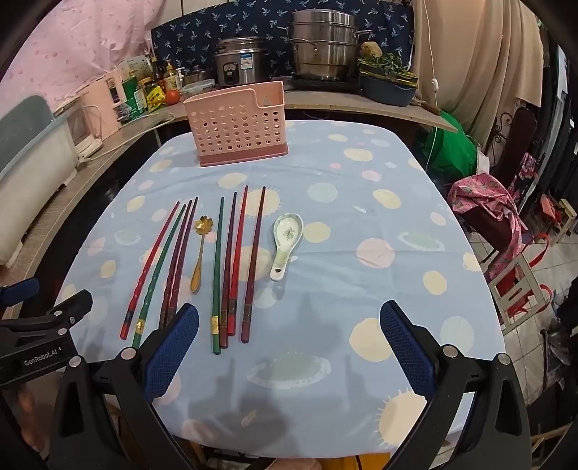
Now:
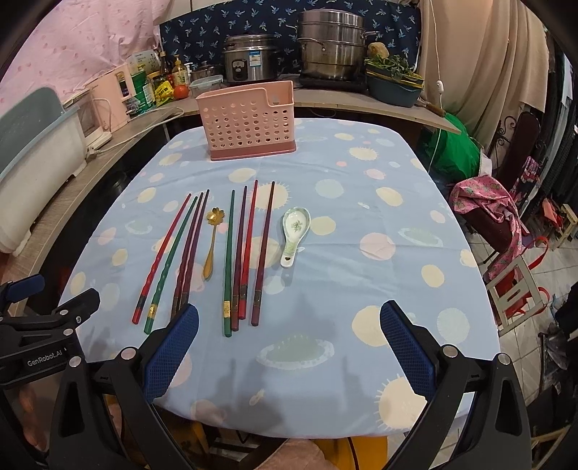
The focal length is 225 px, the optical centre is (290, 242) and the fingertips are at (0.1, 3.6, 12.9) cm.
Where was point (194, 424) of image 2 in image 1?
[188, 441]
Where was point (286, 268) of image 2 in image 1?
[277, 281]
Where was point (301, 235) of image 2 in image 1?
[293, 244]
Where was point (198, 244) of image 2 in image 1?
[185, 255]
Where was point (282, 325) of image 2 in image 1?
[274, 341]
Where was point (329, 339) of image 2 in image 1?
[325, 356]
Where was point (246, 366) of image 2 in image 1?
[237, 384]
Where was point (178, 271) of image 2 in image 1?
[165, 284]
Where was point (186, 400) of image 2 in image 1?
[176, 419]
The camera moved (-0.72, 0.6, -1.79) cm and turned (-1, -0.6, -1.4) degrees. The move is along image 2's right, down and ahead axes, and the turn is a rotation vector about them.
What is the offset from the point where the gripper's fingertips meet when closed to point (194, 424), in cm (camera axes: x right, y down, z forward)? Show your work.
Match in image 1: (188, 441)
Lens distortion: too large to triangulate
Estimated depth ≈ 15.2 cm
Right of the camera ≈ -9.5 cm
Down from the camera ≈ 18.1 cm
From the fingertips = (right, down, depth) - fingertips = (-9.5, 18.1, 15.2) - (0.1, 3.6, 12.9) = (-9.6, 14.5, 2.3) cm
Between the fingers? no
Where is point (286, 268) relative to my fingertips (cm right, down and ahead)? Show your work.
Match in image 1: (277, 281)
Lens distortion: small
With the camera's turn undone = (277, 281) rotated by (1, 0.6, 1.4) degrees = (278, 277)
Shift in y = 277 - 268 = 9 px, too small to triangulate
Estimated depth ≈ 26.4 cm
Right of the camera = (x - centre x) × depth / focal length = (286 - 290) × 26.4 / 225 = -0.5 cm
Down from the camera = (y - centre y) × depth / focal length = (268 - 242) × 26.4 / 225 = 3.1 cm
From the fingertips = (right, down, depth) - fingertips = (-0.5, 3.1, 26.4) - (0.1, 3.6, 12.9) = (-0.6, -0.5, 13.5) cm
Between the fingers? no
